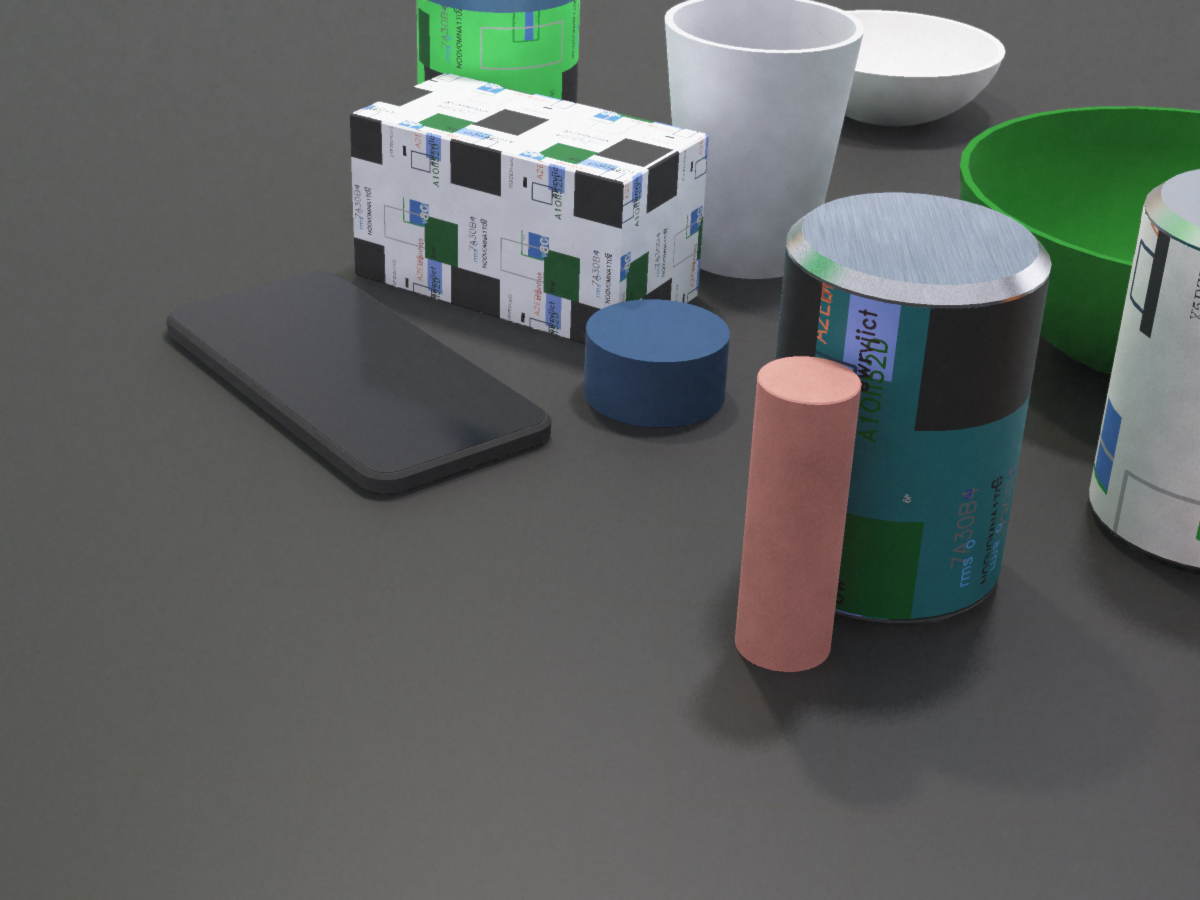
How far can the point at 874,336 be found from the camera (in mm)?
496

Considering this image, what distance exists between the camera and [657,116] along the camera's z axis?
3.045 ft

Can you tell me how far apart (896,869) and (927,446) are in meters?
0.119

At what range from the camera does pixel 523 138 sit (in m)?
0.695

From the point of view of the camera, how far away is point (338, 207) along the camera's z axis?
0.809 meters

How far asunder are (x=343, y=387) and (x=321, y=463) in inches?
1.58

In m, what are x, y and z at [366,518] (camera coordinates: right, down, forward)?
(-0.074, 0.022, 0.586)

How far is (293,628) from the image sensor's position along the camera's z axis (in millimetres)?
532

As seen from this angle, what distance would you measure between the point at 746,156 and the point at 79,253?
275 mm

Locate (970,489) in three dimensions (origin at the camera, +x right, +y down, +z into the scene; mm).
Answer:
(104, 11, 520)

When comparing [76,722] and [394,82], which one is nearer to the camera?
[76,722]

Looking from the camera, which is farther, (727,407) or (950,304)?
(727,407)

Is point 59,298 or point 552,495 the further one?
point 59,298

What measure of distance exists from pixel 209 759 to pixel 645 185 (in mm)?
288

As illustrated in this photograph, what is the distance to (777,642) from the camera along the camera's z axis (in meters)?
0.517

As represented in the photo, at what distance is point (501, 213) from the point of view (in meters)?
0.694

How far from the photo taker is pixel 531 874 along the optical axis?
44.6 cm
